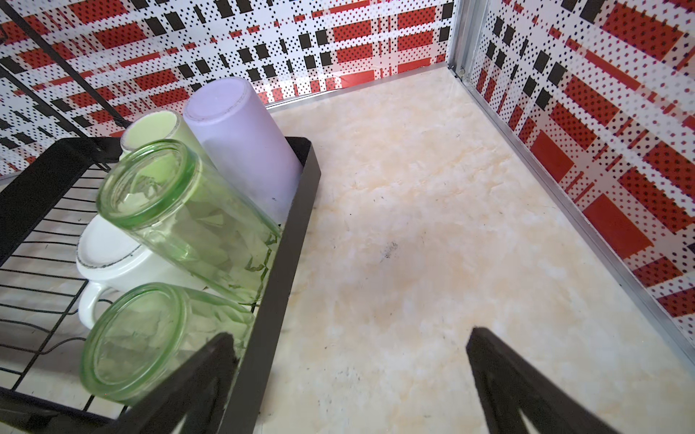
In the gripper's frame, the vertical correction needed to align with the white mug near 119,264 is 1.4 in down.
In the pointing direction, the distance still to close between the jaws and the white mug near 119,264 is 3.8 in.
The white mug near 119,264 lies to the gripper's left.
